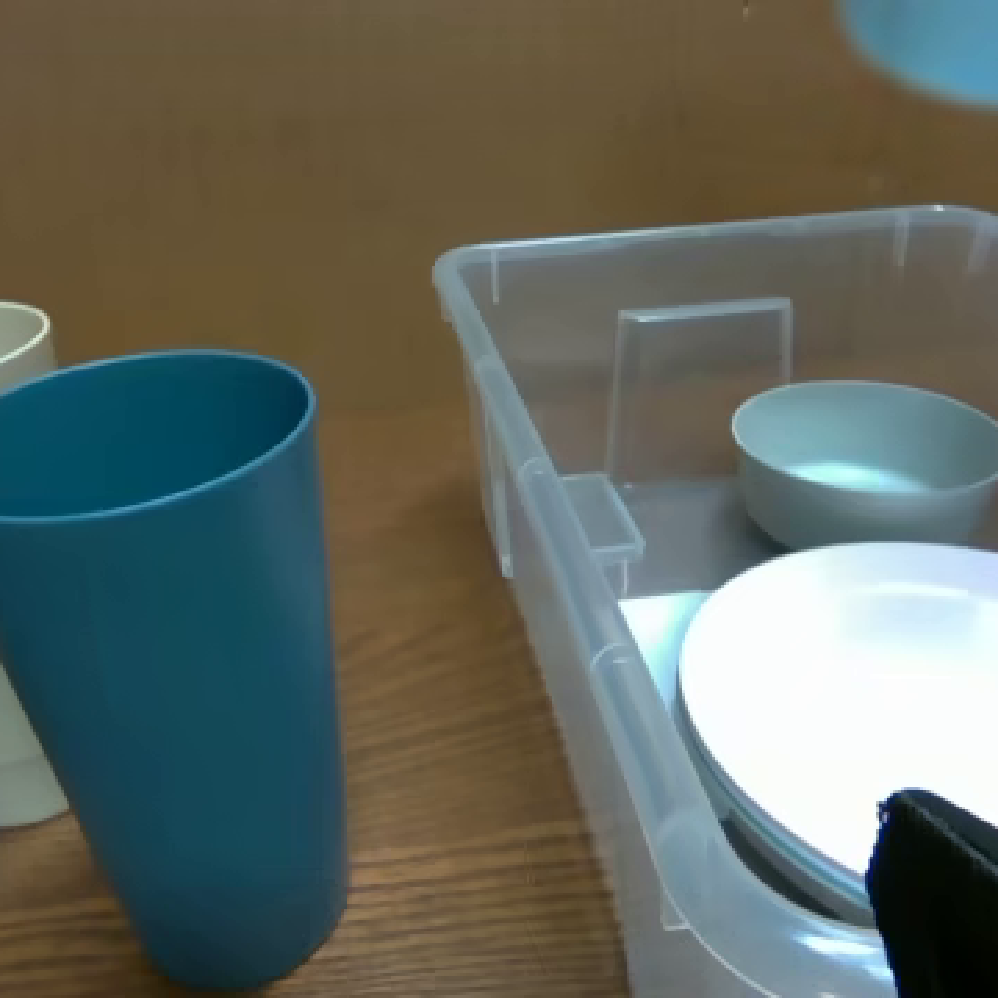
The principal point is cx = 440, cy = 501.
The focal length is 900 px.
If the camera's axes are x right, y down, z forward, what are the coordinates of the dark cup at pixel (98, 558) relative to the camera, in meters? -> [-0.066, 0.011, 0.173]
